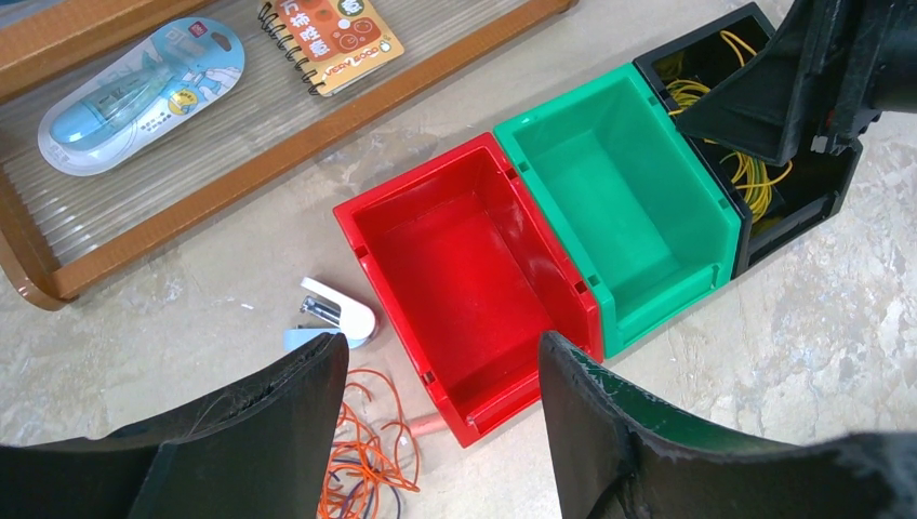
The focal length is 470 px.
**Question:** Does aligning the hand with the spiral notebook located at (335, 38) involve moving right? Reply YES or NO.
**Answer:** NO

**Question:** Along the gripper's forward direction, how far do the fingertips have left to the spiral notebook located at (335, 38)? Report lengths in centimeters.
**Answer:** 31.0

